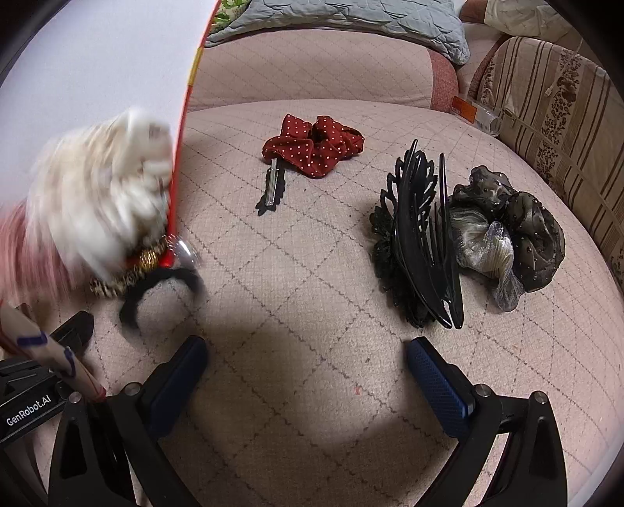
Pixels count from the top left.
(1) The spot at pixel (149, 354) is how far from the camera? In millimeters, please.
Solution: 98
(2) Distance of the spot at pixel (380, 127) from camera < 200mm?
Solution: Nope.
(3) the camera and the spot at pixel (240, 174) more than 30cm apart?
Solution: Nope.
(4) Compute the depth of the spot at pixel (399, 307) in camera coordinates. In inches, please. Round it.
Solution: 5
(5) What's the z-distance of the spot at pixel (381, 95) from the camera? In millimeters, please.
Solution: 420
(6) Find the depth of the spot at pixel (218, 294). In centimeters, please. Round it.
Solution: 12
